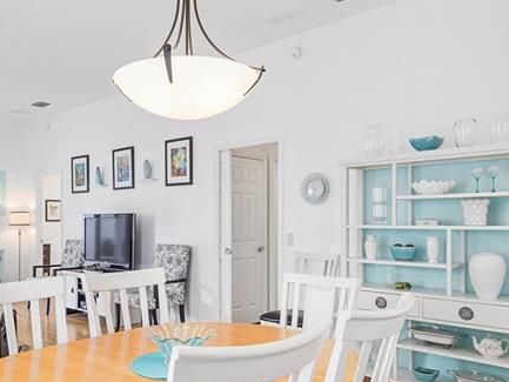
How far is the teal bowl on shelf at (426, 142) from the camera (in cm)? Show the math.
Endpoints: (409, 145), (444, 141)
Actual size ≈ 24.3 cm
Size in the image = √((444 − 409)² + (145 − 141)²) = 35 px
Focal length ≈ 520 px
Distance from the camera = focal length × actual size / size in the image = 520 × 24.3 / 35 = 361.0 cm
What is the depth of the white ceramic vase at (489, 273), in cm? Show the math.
Endpoints: (487, 252), (487, 300)
Actual size ≈ 30.5 cm
Size in the image = 300 − 252 = 48 px
Distance from the camera = focal length × actual size / size in the image = 520 × 30.5 / 48 = 330.4 cm
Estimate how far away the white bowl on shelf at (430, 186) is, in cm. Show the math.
Endpoints: (411, 187), (454, 187)
Actual size ≈ 29.8 cm
Size in the image = 454 − 411 = 43 px
Distance from the camera = focal length × actual size / size in the image = 520 × 29.8 / 43 = 360.4 cm
